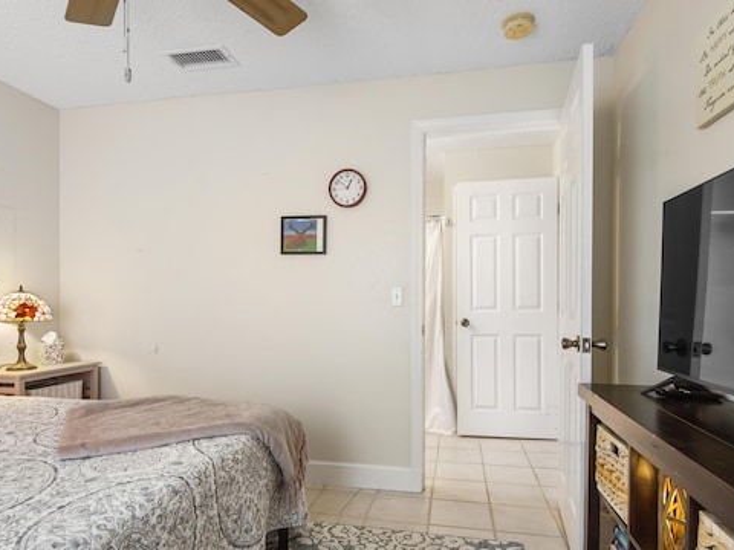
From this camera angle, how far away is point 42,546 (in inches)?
36.9

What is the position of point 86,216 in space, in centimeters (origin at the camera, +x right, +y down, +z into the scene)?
(-191, -40, 318)

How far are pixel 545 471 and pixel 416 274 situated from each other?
60.0 inches

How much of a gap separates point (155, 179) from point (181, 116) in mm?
443

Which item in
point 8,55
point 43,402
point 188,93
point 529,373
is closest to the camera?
point 43,402

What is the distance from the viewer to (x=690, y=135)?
163 centimetres

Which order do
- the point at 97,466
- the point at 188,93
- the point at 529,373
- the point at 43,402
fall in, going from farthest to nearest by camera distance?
the point at 529,373, the point at 188,93, the point at 43,402, the point at 97,466

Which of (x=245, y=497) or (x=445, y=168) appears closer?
(x=245, y=497)

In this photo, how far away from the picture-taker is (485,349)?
3.75 metres

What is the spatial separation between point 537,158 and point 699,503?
11.0ft

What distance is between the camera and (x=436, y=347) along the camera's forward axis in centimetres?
412

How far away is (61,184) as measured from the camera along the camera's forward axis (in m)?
3.22

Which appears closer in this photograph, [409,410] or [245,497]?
[245,497]

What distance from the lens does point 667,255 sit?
1508 mm

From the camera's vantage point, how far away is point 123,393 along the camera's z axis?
3115mm

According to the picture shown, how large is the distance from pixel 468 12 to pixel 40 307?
2.83 metres

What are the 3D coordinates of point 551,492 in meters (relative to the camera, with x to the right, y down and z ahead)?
(1.04, 1.23, 2.68)

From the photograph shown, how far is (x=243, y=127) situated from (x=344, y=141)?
67 centimetres

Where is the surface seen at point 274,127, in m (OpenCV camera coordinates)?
(-0.58, -0.92, 2.93)

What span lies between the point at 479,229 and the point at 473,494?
6.38ft

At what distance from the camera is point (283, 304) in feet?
9.55

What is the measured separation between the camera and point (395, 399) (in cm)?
275
